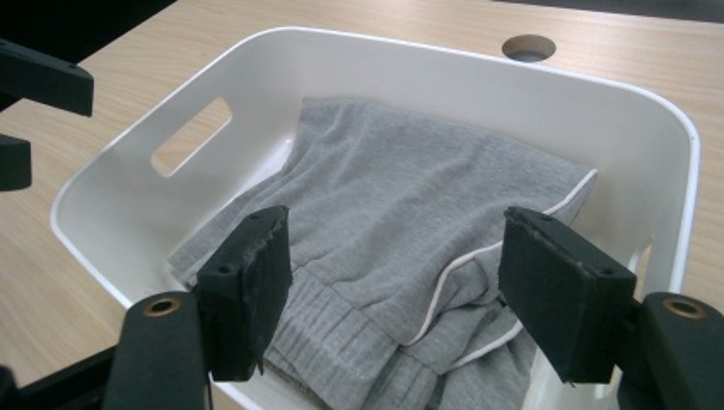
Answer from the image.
Q: What is the depth value of pixel (371, 351)?
A: 16.9 cm
Q: Of the two, pixel (161, 31) and pixel (381, 74), which one is farther back?
A: Pixel (161, 31)
Q: Distance from camera: which is greater, pixel (108, 228) or pixel (175, 296)?
A: Pixel (108, 228)
Q: Depth to pixel (234, 67), please.
A: 26.9 cm
Q: Please tell me the depth of pixel (345, 253) as seen from the camera.
A: 20.5 cm
Q: how far away is pixel (234, 67) from pixel (108, 228)
A: 13.7 cm
Q: How far from pixel (381, 74) is pixel (161, 31)?
A: 44.0 cm
